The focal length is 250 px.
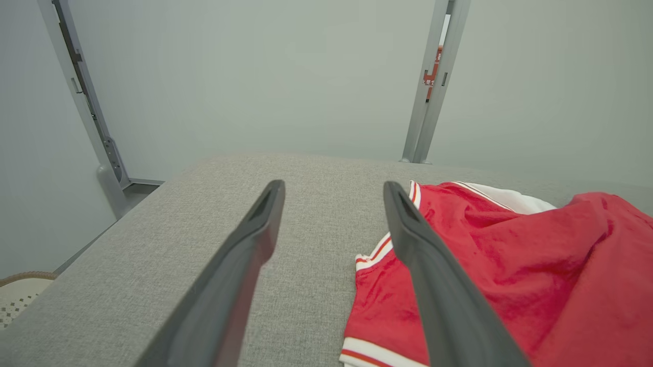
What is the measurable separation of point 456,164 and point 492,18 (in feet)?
1.292

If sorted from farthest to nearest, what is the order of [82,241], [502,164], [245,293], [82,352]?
[502,164] → [82,241] → [82,352] → [245,293]

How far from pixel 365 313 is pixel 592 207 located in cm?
26.9

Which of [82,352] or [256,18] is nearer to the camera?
[82,352]

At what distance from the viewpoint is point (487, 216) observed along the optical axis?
290 millimetres

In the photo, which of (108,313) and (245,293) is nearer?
(245,293)

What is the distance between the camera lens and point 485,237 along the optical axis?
26.2 cm

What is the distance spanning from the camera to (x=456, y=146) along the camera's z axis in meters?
0.745

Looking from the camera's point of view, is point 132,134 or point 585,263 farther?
point 132,134

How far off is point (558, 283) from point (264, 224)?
0.279 metres

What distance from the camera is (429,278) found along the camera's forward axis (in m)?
0.067

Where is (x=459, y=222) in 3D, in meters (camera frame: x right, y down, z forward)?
(0.147, 0.051, 0.269)

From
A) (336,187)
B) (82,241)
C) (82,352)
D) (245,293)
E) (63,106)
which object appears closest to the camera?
(245,293)

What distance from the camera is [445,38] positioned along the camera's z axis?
24.30 inches

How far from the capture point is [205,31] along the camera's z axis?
635 mm

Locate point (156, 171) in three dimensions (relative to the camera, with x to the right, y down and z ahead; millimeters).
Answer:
(-584, -18, 851)

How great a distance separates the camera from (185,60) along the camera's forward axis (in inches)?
26.46

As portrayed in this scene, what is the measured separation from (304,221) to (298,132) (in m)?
0.500

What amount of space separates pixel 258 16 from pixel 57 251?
720 millimetres

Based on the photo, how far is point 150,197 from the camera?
365 millimetres

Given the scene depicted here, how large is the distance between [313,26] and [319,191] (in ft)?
1.565

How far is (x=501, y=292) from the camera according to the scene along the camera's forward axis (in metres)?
0.206

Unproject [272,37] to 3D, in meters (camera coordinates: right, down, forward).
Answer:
(-0.137, -0.357, 0.636)
